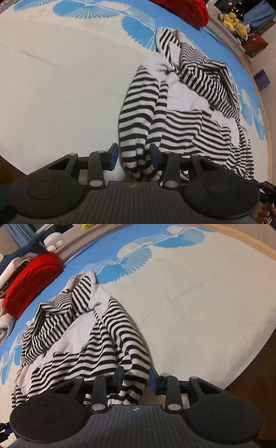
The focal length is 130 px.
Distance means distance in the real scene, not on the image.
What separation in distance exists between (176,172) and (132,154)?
0.373 ft

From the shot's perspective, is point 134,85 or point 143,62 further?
point 143,62

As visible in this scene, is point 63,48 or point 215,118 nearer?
point 63,48

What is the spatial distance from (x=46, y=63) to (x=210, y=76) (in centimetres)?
48.3

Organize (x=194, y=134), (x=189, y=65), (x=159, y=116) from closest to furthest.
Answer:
(x=159, y=116), (x=194, y=134), (x=189, y=65)

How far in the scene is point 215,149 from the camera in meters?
0.277

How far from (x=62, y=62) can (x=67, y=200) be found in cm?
26.3

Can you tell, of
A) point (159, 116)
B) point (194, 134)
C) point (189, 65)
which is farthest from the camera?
point (189, 65)

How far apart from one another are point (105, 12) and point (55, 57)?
29.4cm

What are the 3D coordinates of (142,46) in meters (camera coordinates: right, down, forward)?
(0.022, -0.200, 0.331)

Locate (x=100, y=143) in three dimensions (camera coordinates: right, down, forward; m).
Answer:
(-0.055, 0.045, 0.196)

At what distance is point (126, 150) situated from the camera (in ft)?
0.605

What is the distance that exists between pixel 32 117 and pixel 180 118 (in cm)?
29.0

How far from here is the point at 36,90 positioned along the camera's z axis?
182 mm

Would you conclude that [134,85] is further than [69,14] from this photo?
No

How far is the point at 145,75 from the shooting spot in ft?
0.808

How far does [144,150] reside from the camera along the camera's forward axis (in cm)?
18.7

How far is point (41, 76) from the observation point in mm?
194

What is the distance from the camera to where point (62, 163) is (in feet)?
0.256

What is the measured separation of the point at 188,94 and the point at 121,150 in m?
0.224

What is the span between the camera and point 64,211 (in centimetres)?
3.6

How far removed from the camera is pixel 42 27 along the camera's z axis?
0.230 metres

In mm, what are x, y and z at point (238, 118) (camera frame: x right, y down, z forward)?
(408, 12, 384)
